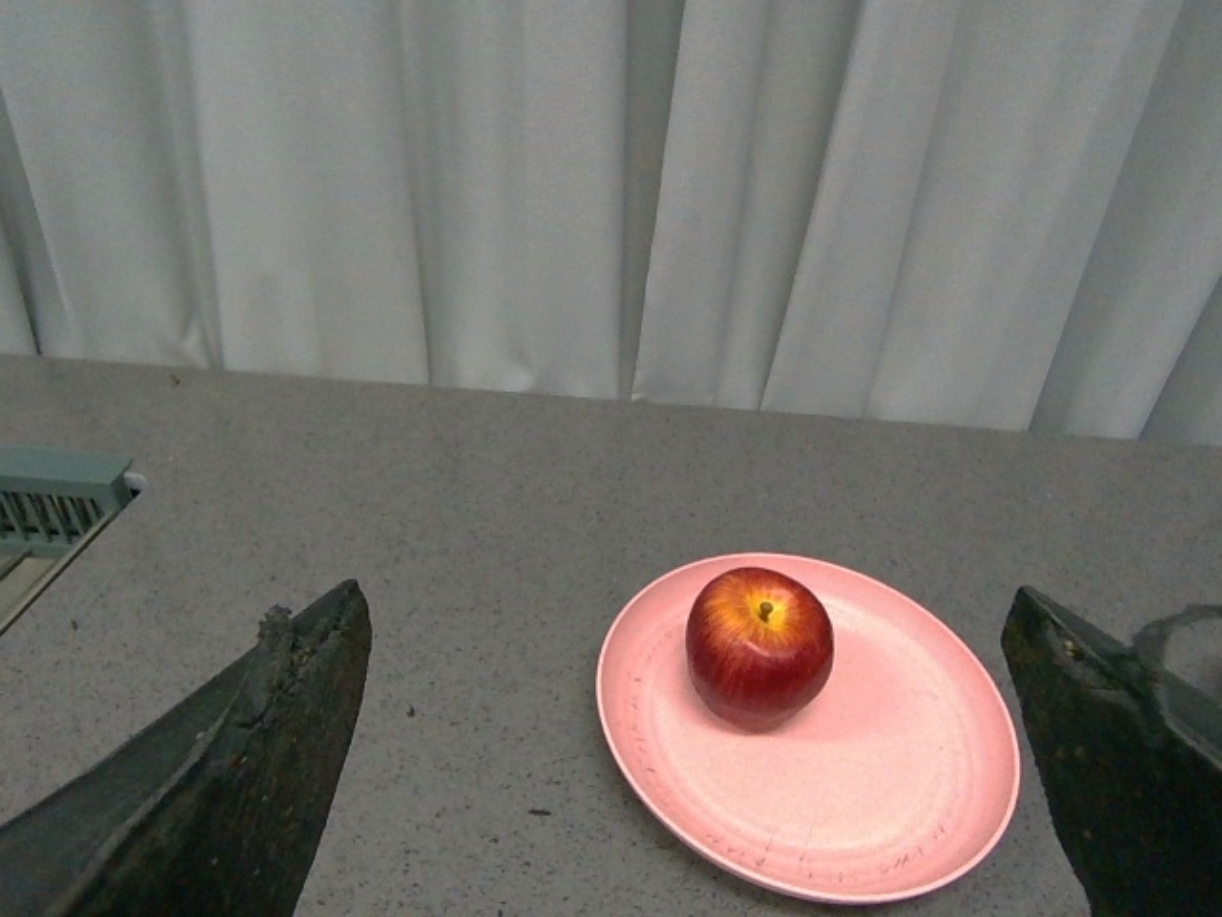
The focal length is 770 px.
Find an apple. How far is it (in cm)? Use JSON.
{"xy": [758, 644], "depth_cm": 38.8}
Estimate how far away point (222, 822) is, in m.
0.07
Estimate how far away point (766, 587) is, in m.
0.41
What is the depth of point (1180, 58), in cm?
58.2
